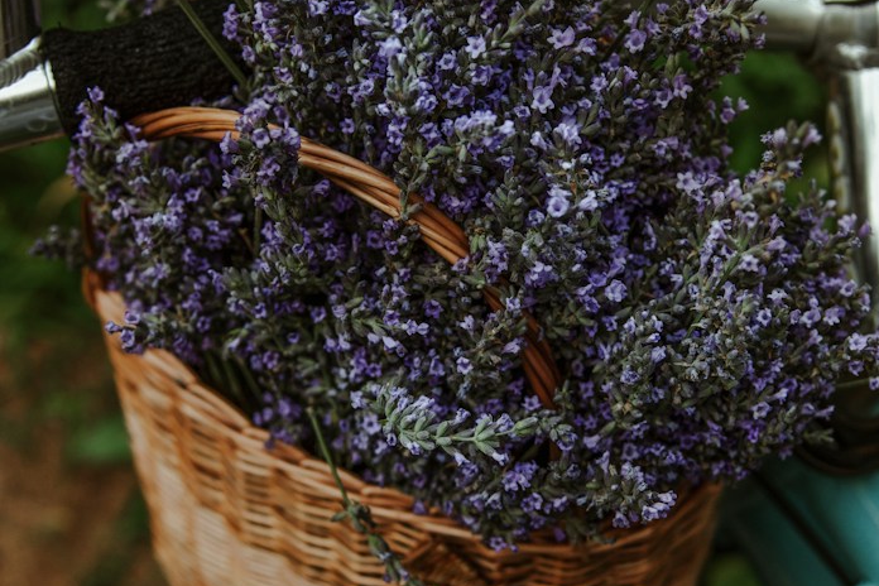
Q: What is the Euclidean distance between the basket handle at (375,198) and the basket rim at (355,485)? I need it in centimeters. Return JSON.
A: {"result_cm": 13.5}
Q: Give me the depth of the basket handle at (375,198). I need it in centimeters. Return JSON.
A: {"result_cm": 79.8}
